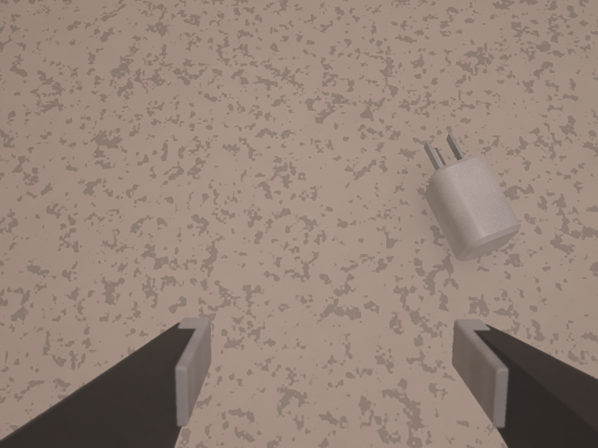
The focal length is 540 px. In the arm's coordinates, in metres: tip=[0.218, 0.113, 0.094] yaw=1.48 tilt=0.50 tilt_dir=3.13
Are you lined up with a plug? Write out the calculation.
Plug: pixel (468, 204)
Where the gripper would land: (327, 373)
Offset right in the picture ≈ 0.067 m
Offset up in the picture ≈ 0.073 m
Picture right, in the arm's axes = (cos(yaw), sin(yaw)) = (cos(1.48), sin(1.48)) = (0.091, 0.996)
Picture up, in the arm's axes = (-sin(yaw), cos(yaw)) = (-0.996, 0.091)
Move = offset right × picture right + offset up × picture up = 0.067 × (0.091, 0.996) + 0.073 × (-0.996, 0.091) = (-0.067, 0.073) m
Target = tip + move = (0.218, 0.113) + (-0.067, 0.073) = (0.151, 0.186) m
Distance to move = √((-0.067)² + 0.073²) = 0.099 m
Lined up (within 0.02 m)? 0.099 ≥ 0.02, so no
